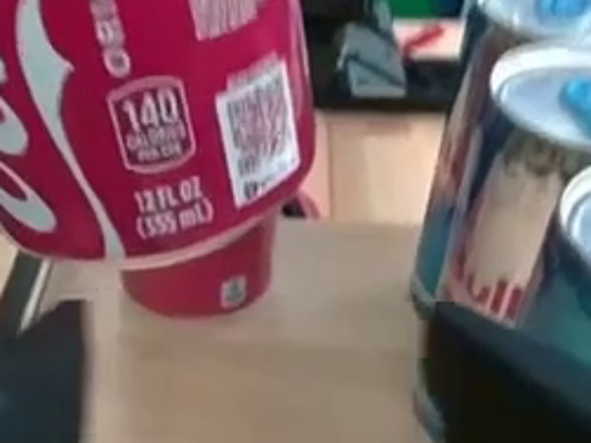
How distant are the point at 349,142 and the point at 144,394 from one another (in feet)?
1.41

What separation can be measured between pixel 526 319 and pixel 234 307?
14.7 centimetres

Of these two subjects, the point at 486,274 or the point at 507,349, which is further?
the point at 486,274

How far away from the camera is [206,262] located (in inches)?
11.23

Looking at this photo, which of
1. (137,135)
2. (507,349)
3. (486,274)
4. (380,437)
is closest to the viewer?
(507,349)

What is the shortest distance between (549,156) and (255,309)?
0.16m

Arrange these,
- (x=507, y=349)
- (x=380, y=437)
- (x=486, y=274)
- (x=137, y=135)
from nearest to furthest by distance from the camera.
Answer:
1. (x=507, y=349)
2. (x=137, y=135)
3. (x=486, y=274)
4. (x=380, y=437)

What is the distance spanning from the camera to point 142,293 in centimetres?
30.3

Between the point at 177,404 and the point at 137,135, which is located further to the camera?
the point at 177,404

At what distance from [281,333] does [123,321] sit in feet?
0.21

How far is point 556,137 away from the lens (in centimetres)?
18.8

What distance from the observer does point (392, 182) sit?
0.64 m

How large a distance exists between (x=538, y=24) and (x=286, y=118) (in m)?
0.13

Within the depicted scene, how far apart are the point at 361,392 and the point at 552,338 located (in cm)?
13.5

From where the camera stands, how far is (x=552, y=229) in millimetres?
166

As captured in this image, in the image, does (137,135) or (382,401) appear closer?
(137,135)

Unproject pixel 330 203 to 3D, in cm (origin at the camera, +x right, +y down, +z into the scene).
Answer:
(2.6, -1.4, 61.1)

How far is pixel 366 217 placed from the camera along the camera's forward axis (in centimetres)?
60.2

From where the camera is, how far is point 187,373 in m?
0.29

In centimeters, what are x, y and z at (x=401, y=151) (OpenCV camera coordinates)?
(8.8, -6.0, 67.0)

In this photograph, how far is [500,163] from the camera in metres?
0.20

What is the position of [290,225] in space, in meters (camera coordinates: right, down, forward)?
(-0.003, 0.001, 0.359)

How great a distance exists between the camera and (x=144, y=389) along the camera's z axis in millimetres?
286
